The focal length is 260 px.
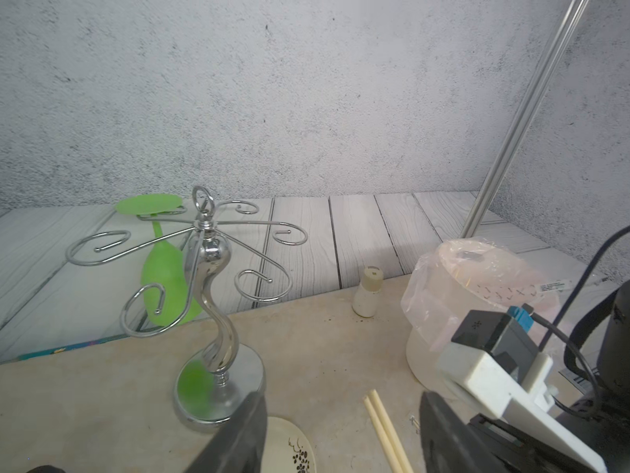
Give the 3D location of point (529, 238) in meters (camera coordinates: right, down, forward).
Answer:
(0.572, 0.005, 0.660)

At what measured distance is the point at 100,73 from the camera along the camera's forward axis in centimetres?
35.4

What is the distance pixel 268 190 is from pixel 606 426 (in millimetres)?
496

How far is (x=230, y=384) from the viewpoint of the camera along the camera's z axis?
0.45 meters

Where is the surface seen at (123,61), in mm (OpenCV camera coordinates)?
(-233, -200, 357)

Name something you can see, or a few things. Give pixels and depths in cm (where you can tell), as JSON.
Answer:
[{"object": "green goblet", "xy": [165, 282]}, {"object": "white bottle", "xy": [370, 292], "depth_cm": 59.2}, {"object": "chrome cup rack", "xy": [211, 263], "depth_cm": 31.7}]

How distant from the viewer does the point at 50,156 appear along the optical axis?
14.82 inches

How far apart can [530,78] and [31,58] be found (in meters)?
0.90

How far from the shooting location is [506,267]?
0.46 meters

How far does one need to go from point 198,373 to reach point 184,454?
10.7 cm

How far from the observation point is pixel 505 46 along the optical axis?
554 mm

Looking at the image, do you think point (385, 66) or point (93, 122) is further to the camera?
point (385, 66)

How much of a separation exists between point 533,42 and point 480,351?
2.488ft

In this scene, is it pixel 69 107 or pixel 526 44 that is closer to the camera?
pixel 69 107

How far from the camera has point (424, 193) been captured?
681mm

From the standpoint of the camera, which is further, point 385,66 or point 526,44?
point 526,44

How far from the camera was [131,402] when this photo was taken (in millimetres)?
429

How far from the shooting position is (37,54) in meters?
0.33
